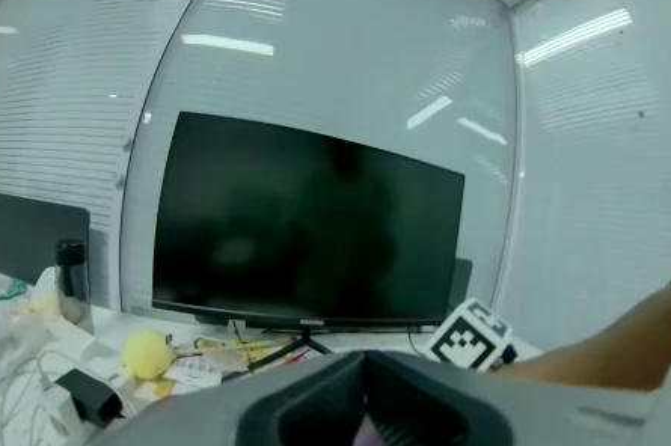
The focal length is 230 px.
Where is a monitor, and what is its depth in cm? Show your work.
Position in the image: (309, 219)
Edge pixels: (291, 328), (322, 134)
Span in pixels = sqrt((322 - 291)^2 + (328 - 134)^2) = 196 px
True span: about 38.7 cm
Depth = focal length * true span / span in pixels = 230 * 38.7 / 196 = 45.4 cm
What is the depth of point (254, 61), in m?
0.494
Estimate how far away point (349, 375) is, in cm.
8.9
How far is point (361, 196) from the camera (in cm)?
44.8
